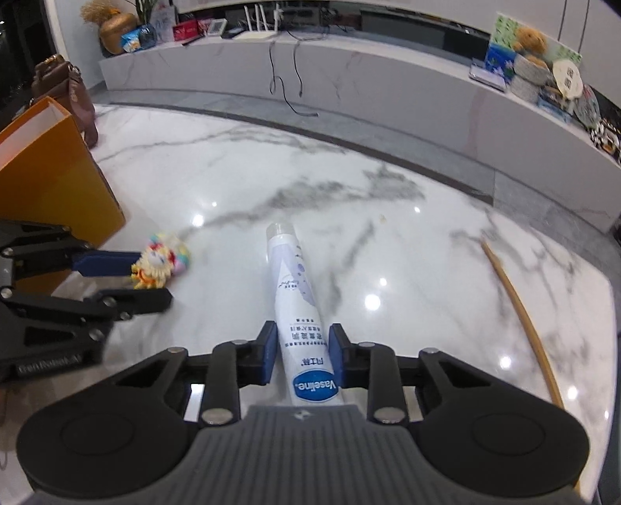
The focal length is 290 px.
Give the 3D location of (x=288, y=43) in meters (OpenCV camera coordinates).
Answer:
(-0.086, -0.865, 0.995)

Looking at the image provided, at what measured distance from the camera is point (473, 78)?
0.801 metres

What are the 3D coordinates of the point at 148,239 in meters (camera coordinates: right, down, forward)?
(-0.133, -0.011, 0.216)

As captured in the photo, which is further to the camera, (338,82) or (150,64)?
(150,64)

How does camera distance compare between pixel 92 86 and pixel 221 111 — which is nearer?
pixel 221 111

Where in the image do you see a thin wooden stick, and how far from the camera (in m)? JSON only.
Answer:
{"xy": [521, 306], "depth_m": 0.171}

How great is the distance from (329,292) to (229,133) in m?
0.232

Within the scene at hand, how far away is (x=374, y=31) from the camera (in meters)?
1.044

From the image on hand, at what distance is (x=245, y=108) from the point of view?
1225mm

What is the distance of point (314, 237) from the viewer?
21.5 centimetres

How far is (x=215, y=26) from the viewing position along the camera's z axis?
49.57 inches

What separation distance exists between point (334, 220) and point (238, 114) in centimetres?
118.5

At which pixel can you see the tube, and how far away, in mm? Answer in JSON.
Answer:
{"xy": [293, 280], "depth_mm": 151}

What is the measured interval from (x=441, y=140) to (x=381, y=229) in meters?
1.001

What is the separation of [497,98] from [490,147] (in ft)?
0.659

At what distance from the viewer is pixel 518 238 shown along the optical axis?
0.215 m

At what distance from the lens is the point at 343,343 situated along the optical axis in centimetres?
10.6

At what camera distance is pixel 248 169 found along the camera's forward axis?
10.52 inches
